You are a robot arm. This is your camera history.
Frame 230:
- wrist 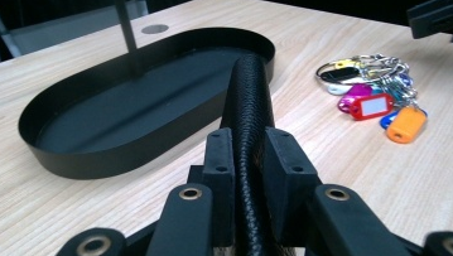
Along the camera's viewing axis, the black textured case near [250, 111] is 14 centimetres out.
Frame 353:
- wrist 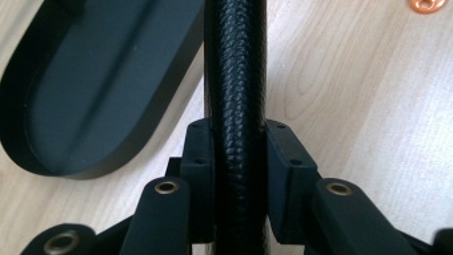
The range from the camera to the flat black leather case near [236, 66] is 9 centimetres.
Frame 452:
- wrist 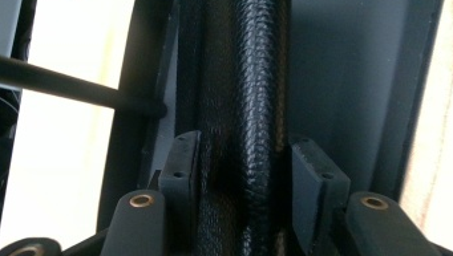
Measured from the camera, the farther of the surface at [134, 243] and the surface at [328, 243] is the surface at [328, 243].
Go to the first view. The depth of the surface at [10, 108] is 32 centimetres.
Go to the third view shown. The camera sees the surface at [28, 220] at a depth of 28 centimetres.
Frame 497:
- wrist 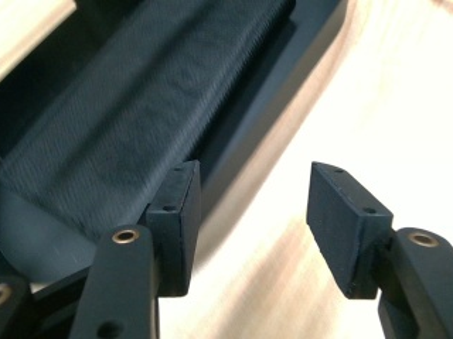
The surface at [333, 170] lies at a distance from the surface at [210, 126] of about 9 centimetres.
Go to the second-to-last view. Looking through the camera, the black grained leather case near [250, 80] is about 9 centimetres away.
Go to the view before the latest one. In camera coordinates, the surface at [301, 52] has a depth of 15 centimetres.
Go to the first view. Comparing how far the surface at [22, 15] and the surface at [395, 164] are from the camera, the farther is the surface at [22, 15].
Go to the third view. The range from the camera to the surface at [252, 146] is 9 centimetres.
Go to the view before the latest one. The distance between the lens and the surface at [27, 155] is 30 centimetres.
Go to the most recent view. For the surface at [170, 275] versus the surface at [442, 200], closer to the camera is the surface at [170, 275].
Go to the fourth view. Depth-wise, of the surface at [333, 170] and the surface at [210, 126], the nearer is the surface at [333, 170].
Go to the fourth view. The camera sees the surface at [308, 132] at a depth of 17 centimetres.
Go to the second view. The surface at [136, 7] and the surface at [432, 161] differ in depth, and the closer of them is the surface at [432, 161].
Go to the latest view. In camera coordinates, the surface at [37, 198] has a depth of 16 centimetres.
